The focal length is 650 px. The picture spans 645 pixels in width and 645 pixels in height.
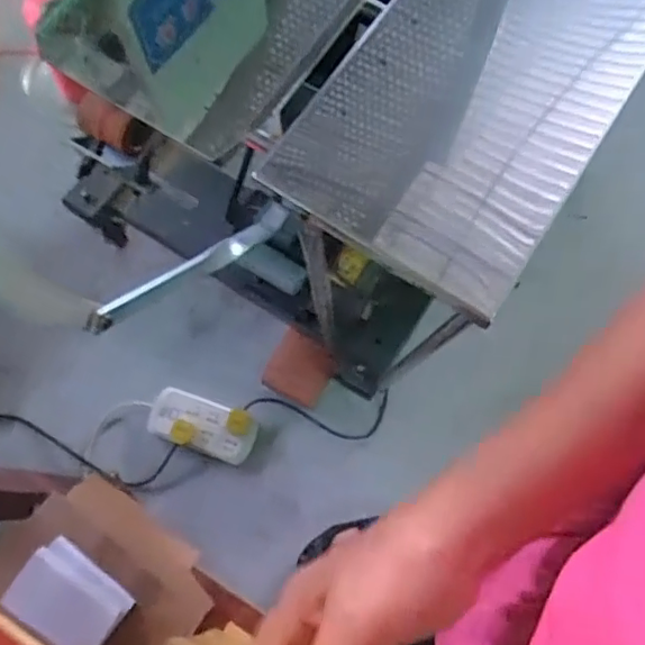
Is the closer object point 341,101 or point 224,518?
point 341,101

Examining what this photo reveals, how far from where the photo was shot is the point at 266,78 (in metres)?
1.249

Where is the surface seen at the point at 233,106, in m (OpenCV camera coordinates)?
(-0.173, -0.419, 1.260)

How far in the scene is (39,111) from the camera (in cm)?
117.2

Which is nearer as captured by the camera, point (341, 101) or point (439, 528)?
point (439, 528)

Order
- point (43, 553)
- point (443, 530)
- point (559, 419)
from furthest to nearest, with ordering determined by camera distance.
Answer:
point (43, 553) → point (559, 419) → point (443, 530)

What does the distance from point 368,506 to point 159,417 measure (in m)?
0.440

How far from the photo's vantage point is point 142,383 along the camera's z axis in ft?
4.540

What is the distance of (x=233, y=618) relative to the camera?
849 millimetres

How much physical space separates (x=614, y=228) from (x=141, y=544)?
0.815 metres

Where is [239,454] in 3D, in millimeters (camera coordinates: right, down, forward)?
(-159, 255, 1254)

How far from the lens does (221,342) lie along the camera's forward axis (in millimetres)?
1381

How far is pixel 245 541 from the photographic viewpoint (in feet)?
3.962

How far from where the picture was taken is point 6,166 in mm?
1235

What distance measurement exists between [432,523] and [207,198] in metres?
0.963

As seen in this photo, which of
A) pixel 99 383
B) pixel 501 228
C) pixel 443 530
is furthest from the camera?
pixel 99 383

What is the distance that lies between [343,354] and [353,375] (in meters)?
0.044

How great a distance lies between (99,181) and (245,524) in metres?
0.674

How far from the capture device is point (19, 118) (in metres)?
1.217

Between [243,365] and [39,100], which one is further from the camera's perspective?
[243,365]

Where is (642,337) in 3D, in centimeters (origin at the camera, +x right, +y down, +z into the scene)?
(17.3, 0.8, 35.1)

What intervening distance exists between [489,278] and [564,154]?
0.261m

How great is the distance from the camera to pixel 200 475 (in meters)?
1.246
